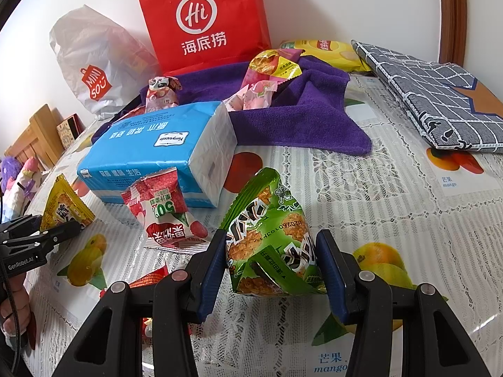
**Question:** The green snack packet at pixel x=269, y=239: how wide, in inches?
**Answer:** Roughly 1.7 inches

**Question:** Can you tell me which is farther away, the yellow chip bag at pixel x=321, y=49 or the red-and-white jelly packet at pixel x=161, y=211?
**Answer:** The yellow chip bag

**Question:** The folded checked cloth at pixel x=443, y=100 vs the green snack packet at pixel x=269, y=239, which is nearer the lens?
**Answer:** The green snack packet

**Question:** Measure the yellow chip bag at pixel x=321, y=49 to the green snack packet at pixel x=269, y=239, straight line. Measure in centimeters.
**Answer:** Roughly 38.5 centimeters

